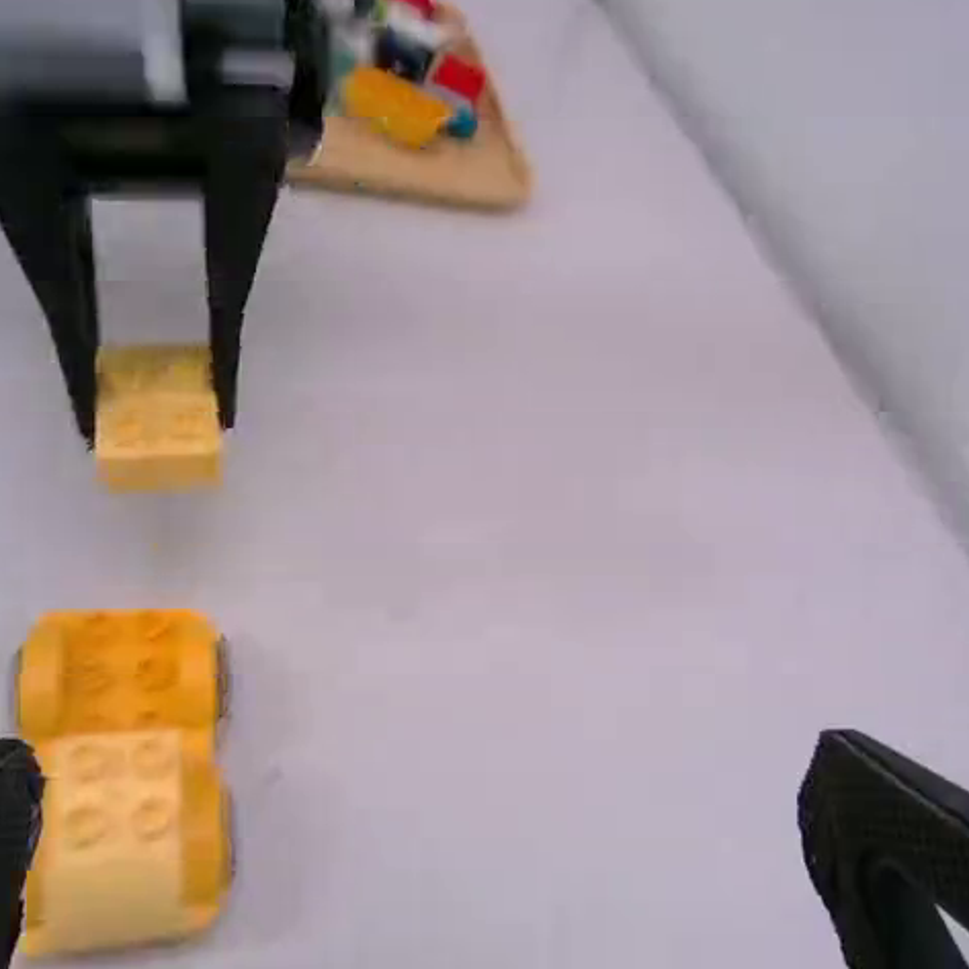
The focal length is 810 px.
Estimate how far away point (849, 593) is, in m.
0.38
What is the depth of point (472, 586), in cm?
32.2
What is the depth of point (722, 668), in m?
0.33
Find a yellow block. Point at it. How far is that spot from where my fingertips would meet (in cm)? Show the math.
Where the fingertips would meet: at (428, 781), depth ≈ 9.5 cm
Yellow block: at (400, 107), depth ≈ 48.8 cm
Forward = object depth - fingertip depth = 48.8 - 9.5 = 39.3 cm
Right of the fingertips ≈ -1.4 cm
Down from the fingertips ≈ -26.6 cm
Distance = √(forward² + right² + down²) = √(39.3² + (-1.4)² + (-26.6)²) = 47.5 cm
